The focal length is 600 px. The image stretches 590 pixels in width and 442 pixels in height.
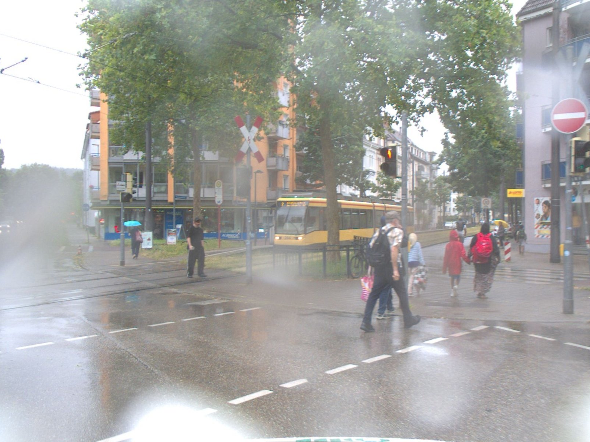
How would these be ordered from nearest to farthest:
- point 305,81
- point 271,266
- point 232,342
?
1. point 232,342
2. point 305,81
3. point 271,266

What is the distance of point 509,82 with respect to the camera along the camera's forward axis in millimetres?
10710

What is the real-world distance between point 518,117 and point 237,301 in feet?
21.8

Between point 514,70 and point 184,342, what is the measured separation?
23.8 ft

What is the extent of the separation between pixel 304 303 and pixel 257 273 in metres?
7.36

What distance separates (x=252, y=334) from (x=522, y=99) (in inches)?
251

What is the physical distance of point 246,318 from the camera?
10290mm

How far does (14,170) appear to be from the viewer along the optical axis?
3269cm

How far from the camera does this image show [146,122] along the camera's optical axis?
103 feet

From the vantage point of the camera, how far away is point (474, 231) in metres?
11.0

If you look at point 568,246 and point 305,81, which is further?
point 568,246

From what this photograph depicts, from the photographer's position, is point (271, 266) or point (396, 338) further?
point (271, 266)

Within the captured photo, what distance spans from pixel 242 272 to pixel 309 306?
30.2 feet

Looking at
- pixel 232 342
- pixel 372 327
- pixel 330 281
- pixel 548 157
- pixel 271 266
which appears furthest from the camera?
pixel 271 266

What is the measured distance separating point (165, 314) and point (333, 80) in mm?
6229

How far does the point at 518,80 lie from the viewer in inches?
418

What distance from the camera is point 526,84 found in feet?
34.8

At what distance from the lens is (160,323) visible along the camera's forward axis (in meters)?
9.98

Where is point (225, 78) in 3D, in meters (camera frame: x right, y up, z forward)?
(-1.89, 3.71, 16.26)

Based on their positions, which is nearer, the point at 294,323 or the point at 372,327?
the point at 372,327

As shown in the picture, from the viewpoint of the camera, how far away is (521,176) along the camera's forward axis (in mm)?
10826

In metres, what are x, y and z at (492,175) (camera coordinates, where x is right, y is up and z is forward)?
(3.65, 0.81, 10.94)

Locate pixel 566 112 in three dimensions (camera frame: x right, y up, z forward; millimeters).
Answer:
(4845, 1852, 10466)
